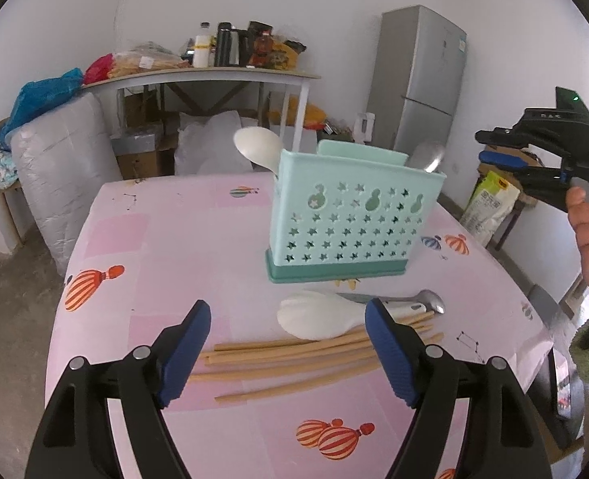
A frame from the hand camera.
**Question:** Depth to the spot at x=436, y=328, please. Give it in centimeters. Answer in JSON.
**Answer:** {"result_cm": 23.8}

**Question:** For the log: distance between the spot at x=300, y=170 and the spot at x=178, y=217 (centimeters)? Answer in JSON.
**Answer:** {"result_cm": 22.5}

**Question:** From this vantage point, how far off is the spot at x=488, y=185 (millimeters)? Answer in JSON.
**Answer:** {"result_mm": 1174}

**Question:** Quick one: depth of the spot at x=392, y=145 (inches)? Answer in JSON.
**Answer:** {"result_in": 71.7}

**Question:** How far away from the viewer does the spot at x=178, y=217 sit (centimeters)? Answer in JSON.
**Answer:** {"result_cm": 33.6}

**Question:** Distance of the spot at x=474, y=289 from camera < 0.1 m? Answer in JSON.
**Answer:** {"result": false}

